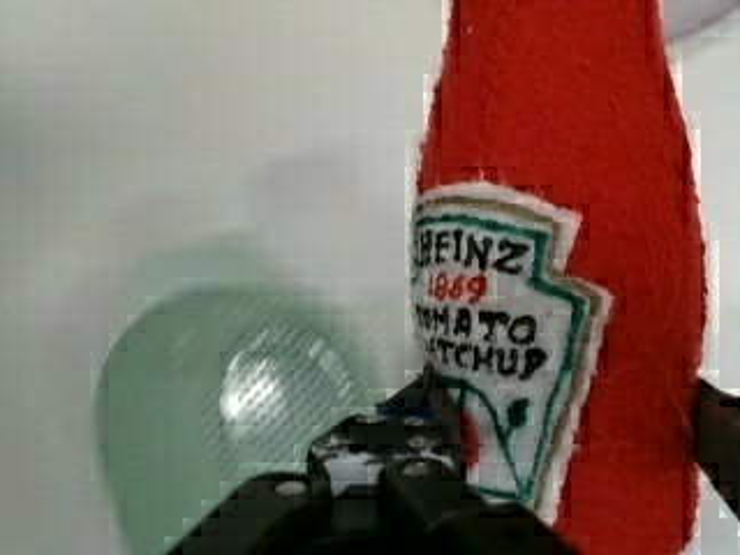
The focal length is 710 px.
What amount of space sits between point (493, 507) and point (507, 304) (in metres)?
0.052

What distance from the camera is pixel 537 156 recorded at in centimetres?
13.0

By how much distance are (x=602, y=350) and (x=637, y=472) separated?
0.098 feet

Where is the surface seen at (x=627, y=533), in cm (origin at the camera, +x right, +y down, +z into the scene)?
(5.5, 5.5, 14.9)

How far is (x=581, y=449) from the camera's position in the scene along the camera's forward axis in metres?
0.143

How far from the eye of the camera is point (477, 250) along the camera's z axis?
0.135m

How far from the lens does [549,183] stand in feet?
0.429

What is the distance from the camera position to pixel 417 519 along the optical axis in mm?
95

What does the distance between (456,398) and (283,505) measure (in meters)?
0.051

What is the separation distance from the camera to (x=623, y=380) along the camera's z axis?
14.1 centimetres

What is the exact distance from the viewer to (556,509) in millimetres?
146

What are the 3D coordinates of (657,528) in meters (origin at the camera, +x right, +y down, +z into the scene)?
(0.062, 0.054, 0.151)

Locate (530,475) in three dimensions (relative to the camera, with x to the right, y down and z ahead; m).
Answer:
(0.032, 0.040, 0.143)

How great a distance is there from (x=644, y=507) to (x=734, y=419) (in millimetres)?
28

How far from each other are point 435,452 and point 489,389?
26mm

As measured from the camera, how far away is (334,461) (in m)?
0.117

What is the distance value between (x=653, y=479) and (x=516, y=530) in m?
0.078

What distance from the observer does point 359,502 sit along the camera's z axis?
0.363 ft
